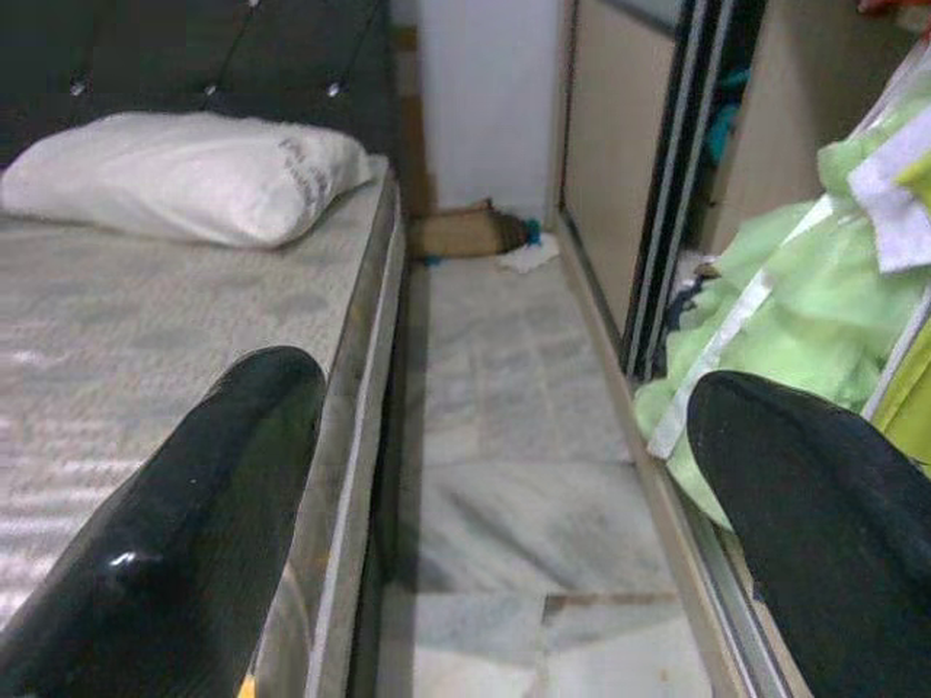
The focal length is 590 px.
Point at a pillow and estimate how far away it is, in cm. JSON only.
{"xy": [237, 182], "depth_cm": 97.2}
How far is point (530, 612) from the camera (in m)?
0.93
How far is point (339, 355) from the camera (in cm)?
76.7
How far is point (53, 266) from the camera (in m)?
0.99
